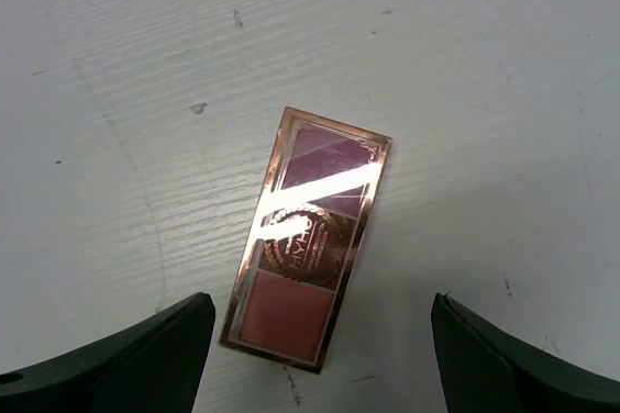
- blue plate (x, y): Not in frame.
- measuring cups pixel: No measuring cups in this image.
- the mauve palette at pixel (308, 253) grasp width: 4.6 cm.
